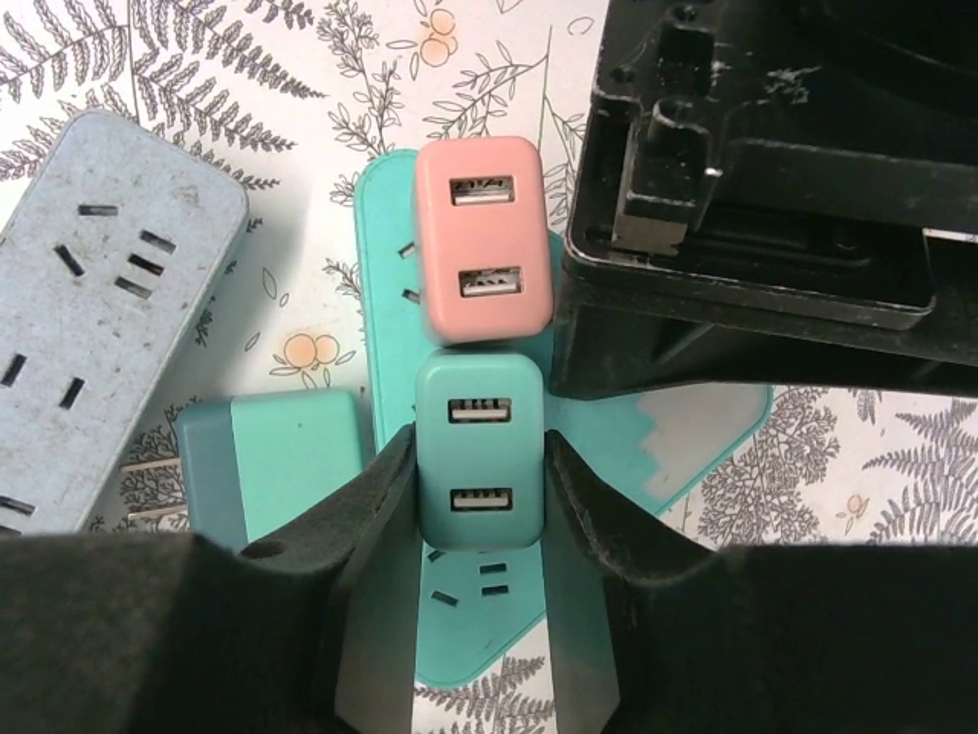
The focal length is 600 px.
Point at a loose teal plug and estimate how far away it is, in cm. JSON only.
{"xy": [275, 451], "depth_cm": 15.7}
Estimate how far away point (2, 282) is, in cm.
13.7
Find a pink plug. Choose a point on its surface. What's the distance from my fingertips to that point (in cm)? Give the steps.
Where the fingertips would meet: at (484, 442), depth ≈ 14.9 cm
Pink plug: at (480, 240), depth ≈ 11.7 cm
Forward = object depth - fingertip depth = 11.7 - 14.9 = -3.2 cm
Right of the fingertips ≈ 0.0 cm
Down from the fingertips ≈ -4.3 cm
Total distance = √(forward² + right² + down²) = √((-3.2)² + 0.0² + (-4.3)²) = 5.4 cm
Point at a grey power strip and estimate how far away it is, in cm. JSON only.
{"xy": [92, 306], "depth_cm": 14.3}
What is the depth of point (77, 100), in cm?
16.4
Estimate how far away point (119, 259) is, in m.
0.14
